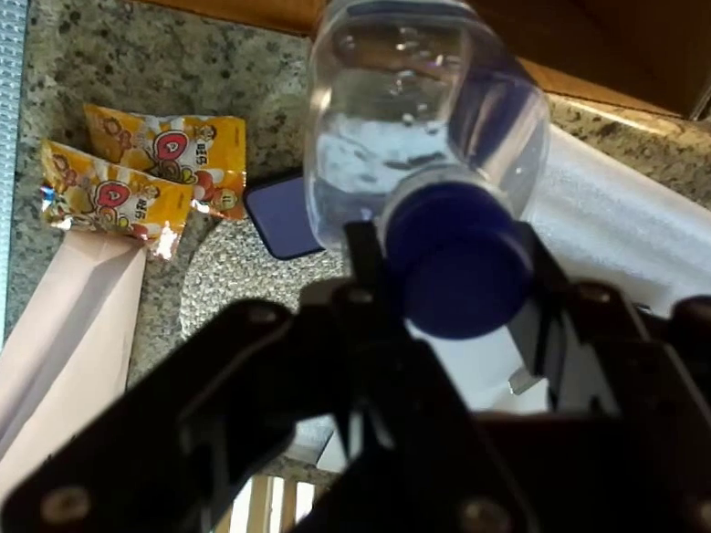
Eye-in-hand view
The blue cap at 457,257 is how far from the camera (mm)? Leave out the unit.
138

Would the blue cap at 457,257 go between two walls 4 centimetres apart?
yes

